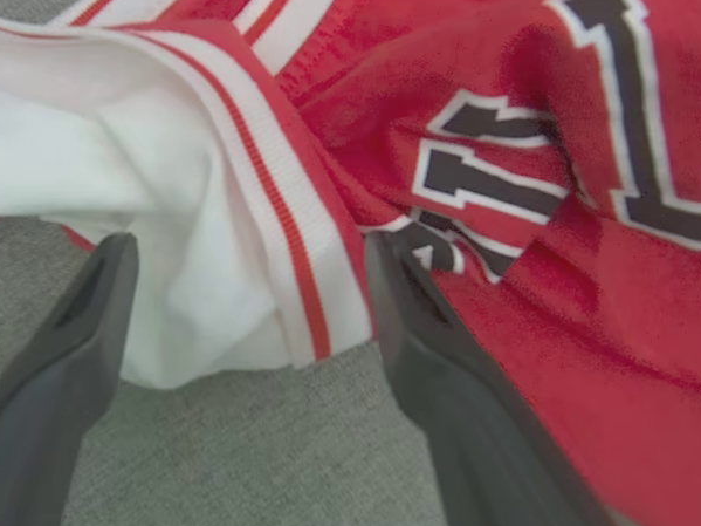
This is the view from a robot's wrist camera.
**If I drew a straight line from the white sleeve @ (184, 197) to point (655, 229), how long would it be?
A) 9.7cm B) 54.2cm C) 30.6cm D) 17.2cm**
A

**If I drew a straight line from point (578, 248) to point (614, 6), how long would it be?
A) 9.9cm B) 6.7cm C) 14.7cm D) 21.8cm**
B

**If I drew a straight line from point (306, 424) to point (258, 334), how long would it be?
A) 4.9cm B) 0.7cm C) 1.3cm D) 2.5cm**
A

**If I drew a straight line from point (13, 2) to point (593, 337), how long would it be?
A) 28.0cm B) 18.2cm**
B

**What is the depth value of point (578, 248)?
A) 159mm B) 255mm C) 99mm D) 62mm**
A

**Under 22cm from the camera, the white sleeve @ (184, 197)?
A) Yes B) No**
A

